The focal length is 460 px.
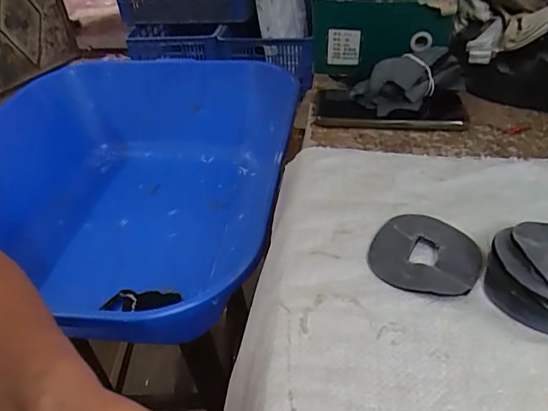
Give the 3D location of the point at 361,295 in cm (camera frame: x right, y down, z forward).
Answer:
(6.0, 6.2, 32.0)

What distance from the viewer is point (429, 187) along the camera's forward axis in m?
0.422

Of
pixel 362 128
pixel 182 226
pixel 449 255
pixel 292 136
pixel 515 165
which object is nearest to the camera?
pixel 449 255

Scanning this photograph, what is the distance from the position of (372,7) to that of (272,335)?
44.4 cm

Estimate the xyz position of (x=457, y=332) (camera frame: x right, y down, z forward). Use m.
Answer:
(0.118, 0.081, 0.298)

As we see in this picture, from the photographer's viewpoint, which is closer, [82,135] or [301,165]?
[301,165]

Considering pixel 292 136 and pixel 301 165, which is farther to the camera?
pixel 292 136

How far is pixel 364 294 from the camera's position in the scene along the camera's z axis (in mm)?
321

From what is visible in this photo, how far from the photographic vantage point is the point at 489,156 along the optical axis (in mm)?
462

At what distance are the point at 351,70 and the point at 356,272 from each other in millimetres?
388

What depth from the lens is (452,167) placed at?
17.64 inches

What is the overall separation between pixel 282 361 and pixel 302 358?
1.3 centimetres

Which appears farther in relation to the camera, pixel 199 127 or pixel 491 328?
pixel 199 127

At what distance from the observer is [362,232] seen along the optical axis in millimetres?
374

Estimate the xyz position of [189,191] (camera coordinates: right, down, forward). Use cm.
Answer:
(-15.8, -2.7, 87.1)

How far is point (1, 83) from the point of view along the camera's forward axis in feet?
7.133

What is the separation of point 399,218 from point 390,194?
0.128ft

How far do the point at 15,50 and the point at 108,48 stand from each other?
1.586 feet

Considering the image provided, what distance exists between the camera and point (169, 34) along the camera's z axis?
77.37 inches

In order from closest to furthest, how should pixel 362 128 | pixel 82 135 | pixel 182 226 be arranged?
pixel 362 128 → pixel 182 226 → pixel 82 135

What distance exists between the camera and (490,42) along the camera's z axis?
594 mm

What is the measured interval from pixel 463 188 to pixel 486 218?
43mm

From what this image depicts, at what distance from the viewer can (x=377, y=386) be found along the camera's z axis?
27.1 cm
